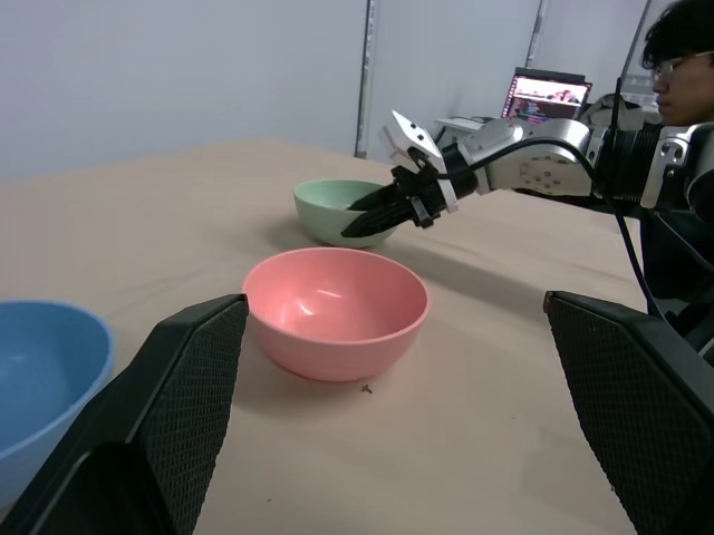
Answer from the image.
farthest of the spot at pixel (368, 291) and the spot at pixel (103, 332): The spot at pixel (368, 291).
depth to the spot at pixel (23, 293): 0.36 m.
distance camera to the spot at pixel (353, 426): 0.27 m.
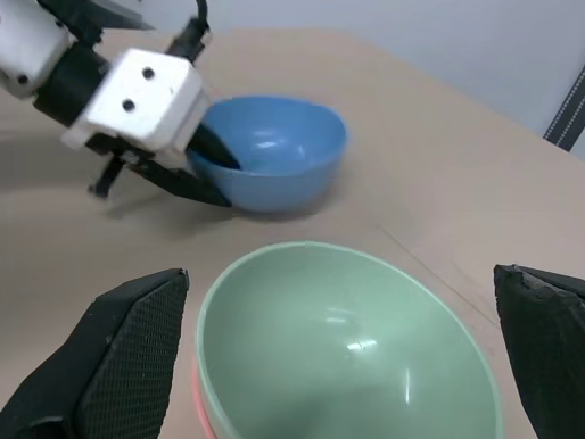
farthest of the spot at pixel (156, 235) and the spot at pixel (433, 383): The spot at pixel (156, 235).
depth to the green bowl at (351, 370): 0.24 m.
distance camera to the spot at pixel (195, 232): 0.33 m.
